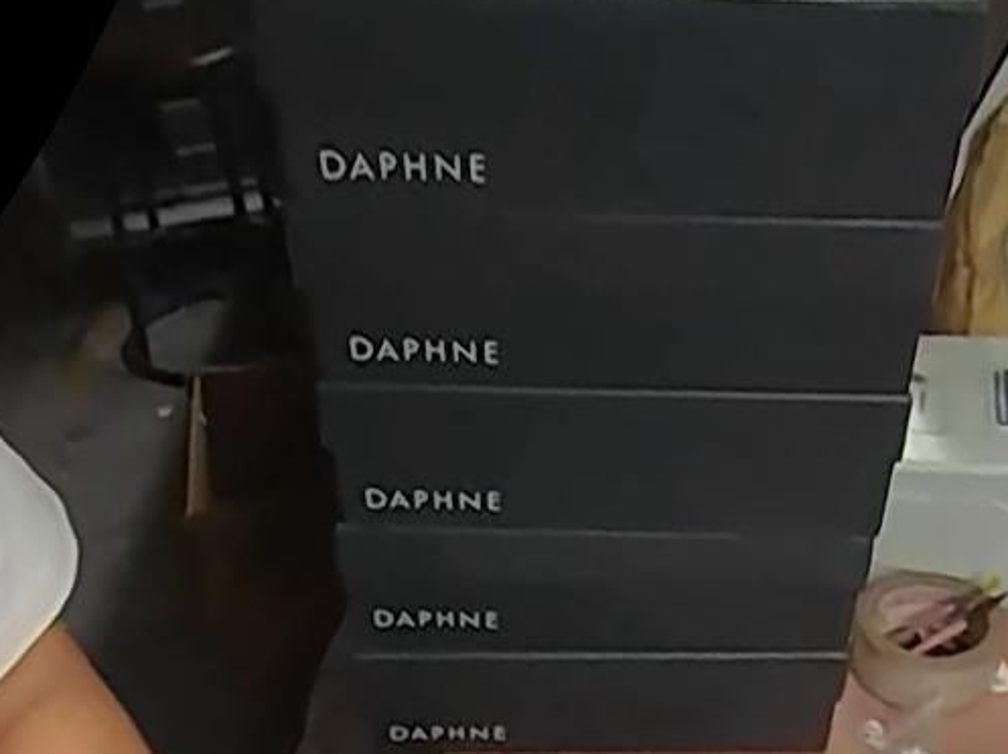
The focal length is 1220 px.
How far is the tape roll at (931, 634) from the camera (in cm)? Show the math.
Opposite edges: (851, 640), (999, 640)
Physical span ≈ 10.2 cm
Span in the image = 999 - 851 = 148 px
Depth = focal length · physical span / span in the image = 1220 · 10.2 / 148 = 84.1 cm
